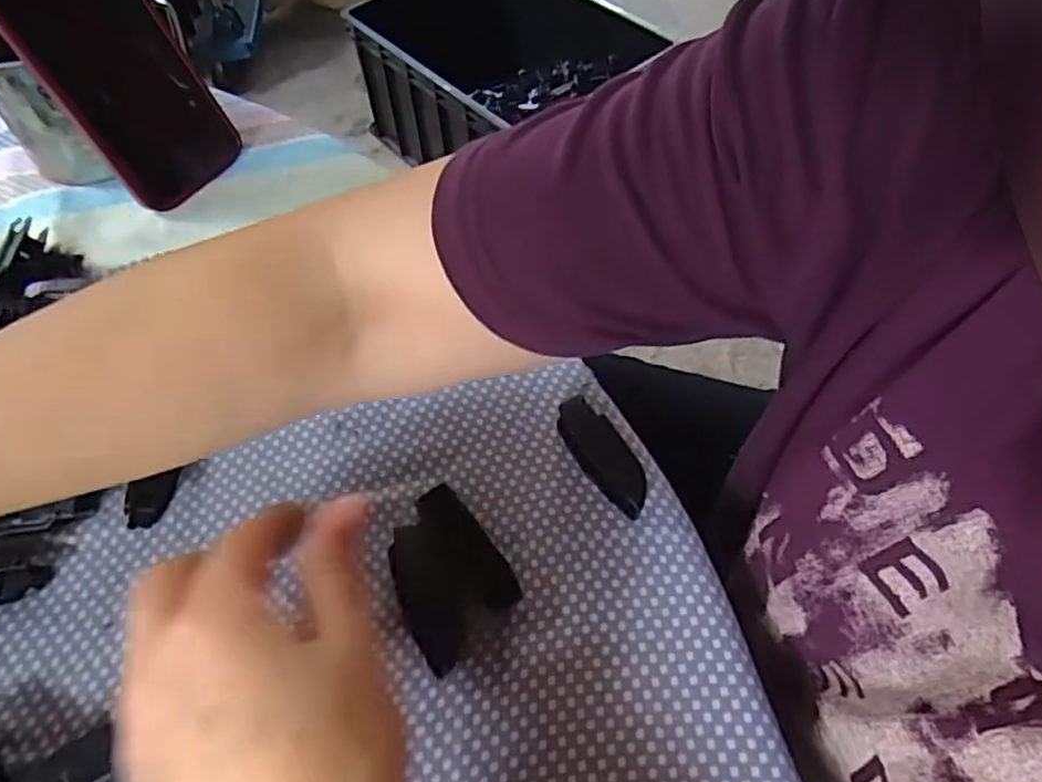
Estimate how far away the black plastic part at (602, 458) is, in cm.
30.3
